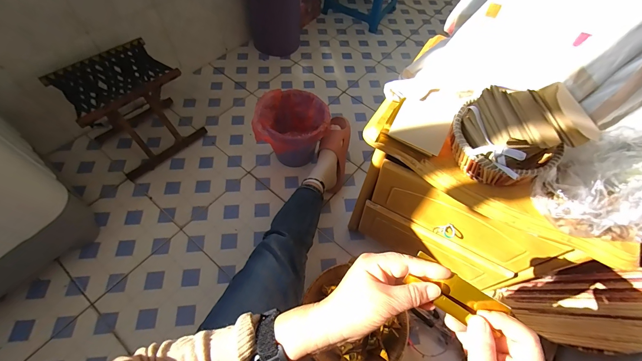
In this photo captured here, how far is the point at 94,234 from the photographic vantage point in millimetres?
903

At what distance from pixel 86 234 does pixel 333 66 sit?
1.247 metres

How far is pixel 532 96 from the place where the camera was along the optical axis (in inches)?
16.72

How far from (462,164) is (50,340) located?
113.8 cm

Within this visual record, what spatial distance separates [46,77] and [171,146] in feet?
1.317

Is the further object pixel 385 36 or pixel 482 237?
pixel 385 36

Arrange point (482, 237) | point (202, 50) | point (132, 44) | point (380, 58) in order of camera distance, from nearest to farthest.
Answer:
point (482, 237) → point (132, 44) → point (202, 50) → point (380, 58)

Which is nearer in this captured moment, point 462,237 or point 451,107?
point 451,107

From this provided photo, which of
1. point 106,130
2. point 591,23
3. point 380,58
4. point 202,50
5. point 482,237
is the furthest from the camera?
point 380,58

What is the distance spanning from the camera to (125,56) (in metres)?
0.960

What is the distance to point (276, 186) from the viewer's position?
41.79 inches

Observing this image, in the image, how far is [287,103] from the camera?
3.430ft

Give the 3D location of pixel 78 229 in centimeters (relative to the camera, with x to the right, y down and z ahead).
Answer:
(-72.2, 14.7, 83.6)

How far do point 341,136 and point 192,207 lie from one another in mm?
587

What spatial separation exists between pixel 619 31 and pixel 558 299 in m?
0.559

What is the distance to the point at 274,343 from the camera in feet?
0.917

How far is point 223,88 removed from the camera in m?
1.312

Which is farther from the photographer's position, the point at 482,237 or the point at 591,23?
the point at 482,237

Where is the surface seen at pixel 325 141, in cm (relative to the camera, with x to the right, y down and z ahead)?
(1.5, -14.1, 100.6)

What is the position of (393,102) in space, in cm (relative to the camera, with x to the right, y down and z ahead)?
(15.1, -16.3, 58.5)

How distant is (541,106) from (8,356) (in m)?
1.359

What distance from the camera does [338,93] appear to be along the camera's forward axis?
1.357 meters

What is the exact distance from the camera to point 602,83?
0.446 metres
